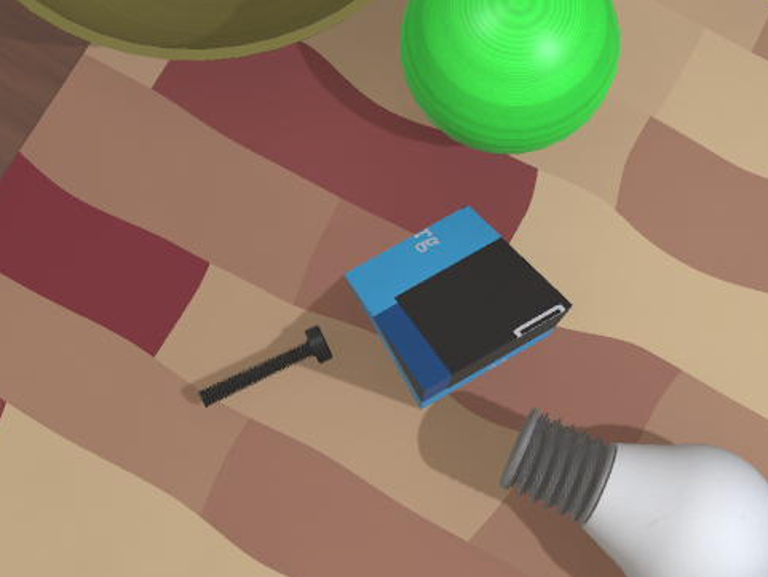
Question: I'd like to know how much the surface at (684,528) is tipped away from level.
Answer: 21°.

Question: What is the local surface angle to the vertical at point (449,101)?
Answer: 25°.

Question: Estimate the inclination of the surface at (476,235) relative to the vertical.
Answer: 40°.

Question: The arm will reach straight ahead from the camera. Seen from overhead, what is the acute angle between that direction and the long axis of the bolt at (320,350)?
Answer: 69°.

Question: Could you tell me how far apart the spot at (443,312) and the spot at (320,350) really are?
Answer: 2 inches.

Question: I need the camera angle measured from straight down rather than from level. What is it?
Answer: 10°.

